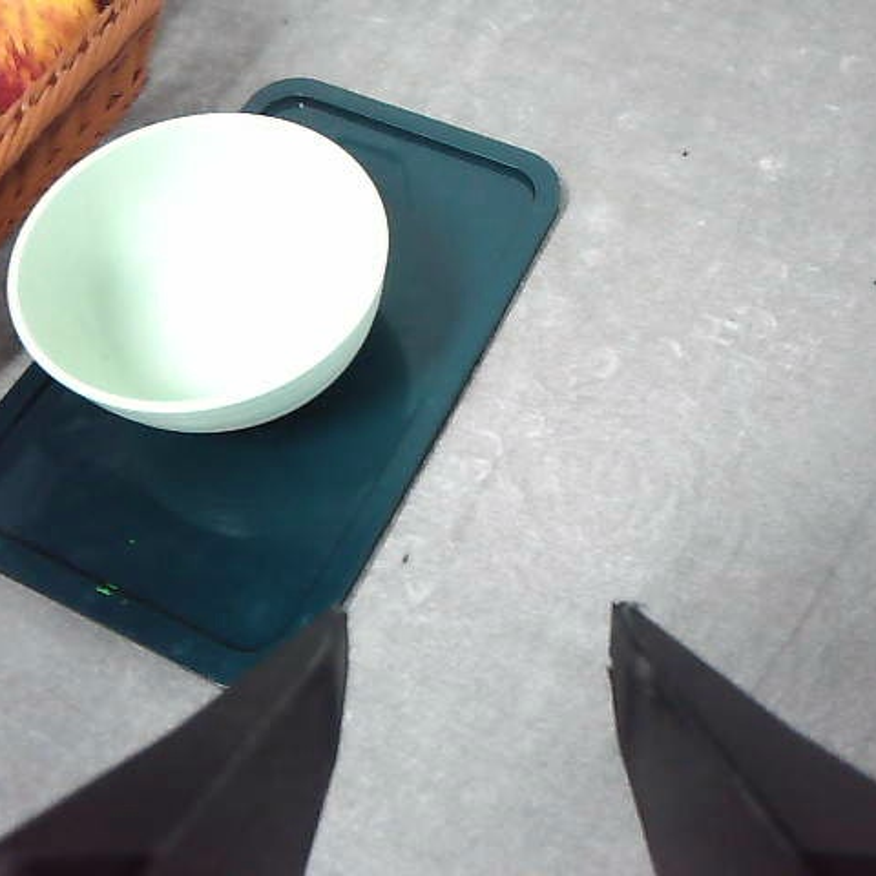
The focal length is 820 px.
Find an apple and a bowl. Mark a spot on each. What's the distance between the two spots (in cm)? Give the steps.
Apple: at (2, 35), depth ≈ 34.5 cm
Bowl: at (201, 265), depth ≈ 34.3 cm
Difference in the image plane ≈ 12.8 cm
Depth difference = 34.5 - 34.3 = 0.2 cm
Straight-line distance = sqrt(difference in the image plane^2 + depth difference^2) = sqrt(12.8^2 + 0.2^2) = 12.8 cm
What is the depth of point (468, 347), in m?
0.346
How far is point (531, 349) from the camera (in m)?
0.353
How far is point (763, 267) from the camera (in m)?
0.371
